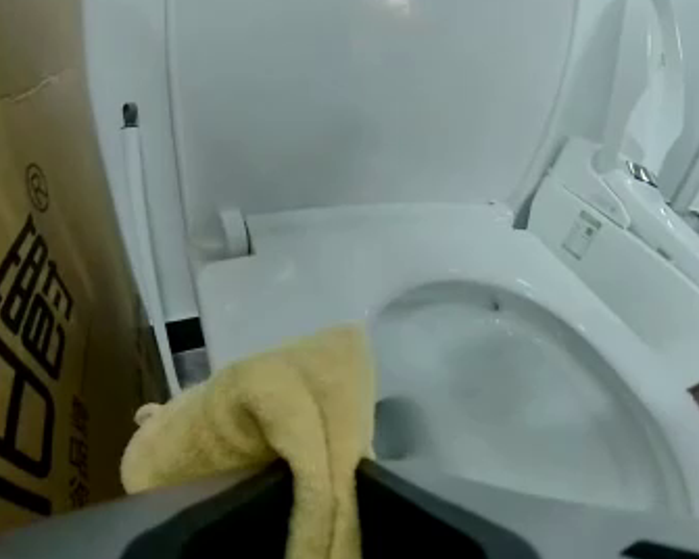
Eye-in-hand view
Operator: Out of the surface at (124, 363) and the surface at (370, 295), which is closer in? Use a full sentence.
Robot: Out of the surface at (124, 363) and the surface at (370, 295), closest to the camera is the surface at (370, 295).
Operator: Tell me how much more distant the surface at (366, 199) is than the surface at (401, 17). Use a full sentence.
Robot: The surface at (366, 199) sits deeper in the scene than the surface at (401, 17), by 3.0 in.
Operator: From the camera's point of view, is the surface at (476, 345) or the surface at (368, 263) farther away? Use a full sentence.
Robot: Out of the surface at (368, 263) and the surface at (476, 345), the one further from the camera is the surface at (476, 345).
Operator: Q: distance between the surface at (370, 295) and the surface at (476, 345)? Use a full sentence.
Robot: A straight line from the surface at (370, 295) to the surface at (476, 345) would be 8.0 in long.
